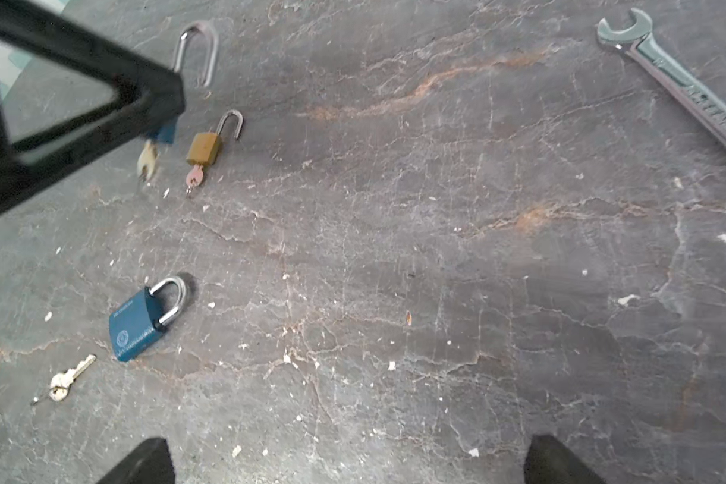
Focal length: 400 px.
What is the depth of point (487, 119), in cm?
24.2
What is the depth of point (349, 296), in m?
0.235
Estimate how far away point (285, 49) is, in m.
0.341
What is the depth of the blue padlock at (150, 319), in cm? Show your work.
Actual size ≈ 3.5 cm
Edge pixels: (132, 297), (163, 334)
Apparent size = √((163 − 132)² + (334 − 297)²) = 48 px
Distance = focal length × actual size / apparent size = 400 × 3.5 / 48 = 29.2 cm
